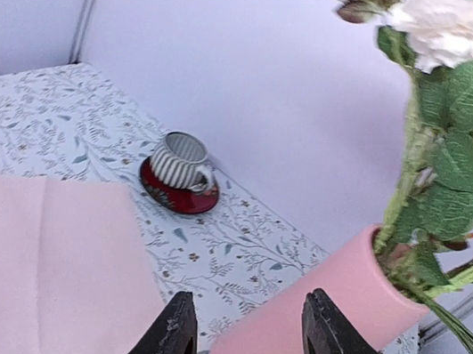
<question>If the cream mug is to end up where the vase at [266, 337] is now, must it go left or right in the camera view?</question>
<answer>right</answer>
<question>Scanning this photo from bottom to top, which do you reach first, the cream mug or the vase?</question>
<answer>the vase</answer>
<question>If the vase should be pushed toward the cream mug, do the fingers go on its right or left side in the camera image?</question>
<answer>right</answer>
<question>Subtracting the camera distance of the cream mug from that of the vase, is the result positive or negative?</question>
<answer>negative</answer>
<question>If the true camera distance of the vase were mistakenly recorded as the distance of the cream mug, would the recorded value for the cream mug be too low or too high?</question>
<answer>too low</answer>
